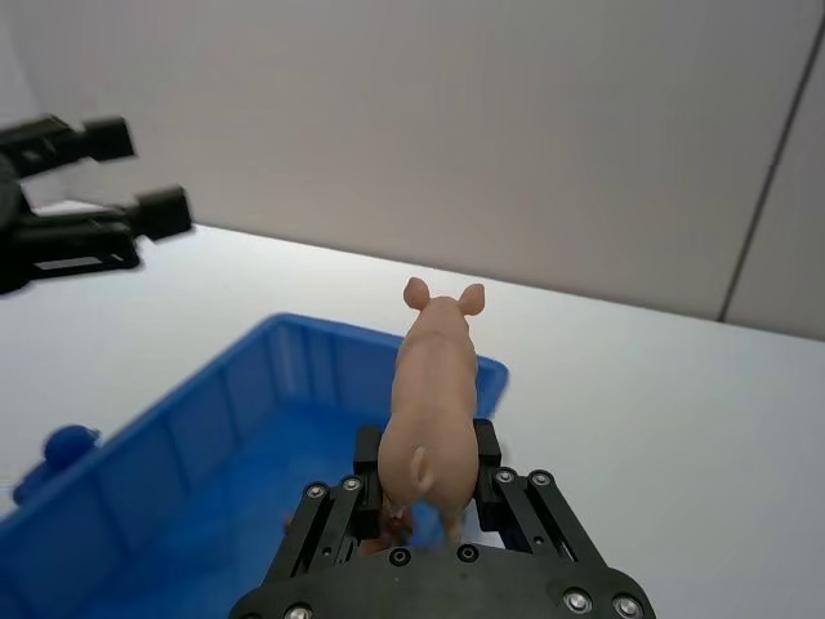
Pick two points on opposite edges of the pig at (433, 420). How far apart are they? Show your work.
True size ≈ 2.4 cm
Opposite edges: (391, 414), (473, 427)
Size in the image = √((473 − 391)² + (427 − 414)²) = 83 px
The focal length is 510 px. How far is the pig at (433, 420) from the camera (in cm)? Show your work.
Depth = focal length × true size ÷ size in the image = 510 × 2.4 ÷ 83 = 14.7 cm
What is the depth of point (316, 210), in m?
0.643
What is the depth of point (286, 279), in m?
0.579
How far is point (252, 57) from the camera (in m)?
0.576
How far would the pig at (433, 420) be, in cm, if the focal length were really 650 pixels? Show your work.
Depth = focal length × true size ÷ size in the image = 650 × 2.4 ÷ 83 = 18.8 cm
